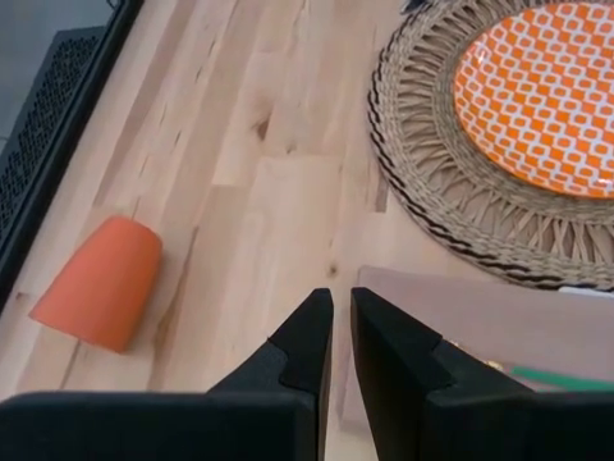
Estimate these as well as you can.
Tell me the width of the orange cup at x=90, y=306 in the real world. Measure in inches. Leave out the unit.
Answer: 2.8
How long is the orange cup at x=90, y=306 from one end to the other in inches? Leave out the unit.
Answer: 4.1
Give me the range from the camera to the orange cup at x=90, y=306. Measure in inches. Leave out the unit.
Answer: 12.9
